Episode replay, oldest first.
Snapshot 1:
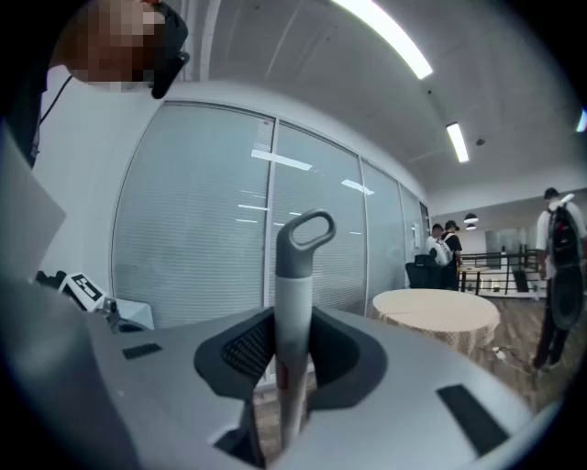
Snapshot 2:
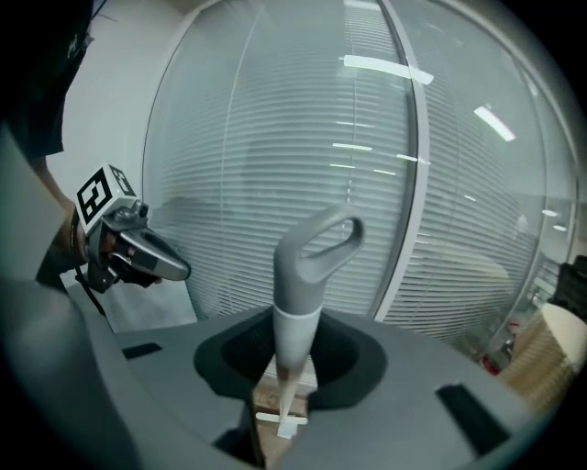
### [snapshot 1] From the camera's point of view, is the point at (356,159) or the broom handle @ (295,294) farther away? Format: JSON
{"result": "point at (356,159)"}

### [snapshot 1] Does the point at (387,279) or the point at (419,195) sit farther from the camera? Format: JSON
{"result": "point at (419,195)"}

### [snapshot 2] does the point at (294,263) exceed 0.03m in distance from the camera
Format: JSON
{"result": true}

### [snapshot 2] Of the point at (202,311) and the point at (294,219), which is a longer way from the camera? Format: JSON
{"result": "point at (202,311)"}

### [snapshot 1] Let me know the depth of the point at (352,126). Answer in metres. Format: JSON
{"result_m": 1.67}

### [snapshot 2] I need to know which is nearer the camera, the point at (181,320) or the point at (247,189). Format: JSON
{"result": "point at (247,189)"}

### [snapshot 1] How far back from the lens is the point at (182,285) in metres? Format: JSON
{"result_m": 0.70}

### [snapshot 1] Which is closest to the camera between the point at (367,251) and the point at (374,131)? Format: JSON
{"result": "point at (367,251)"}

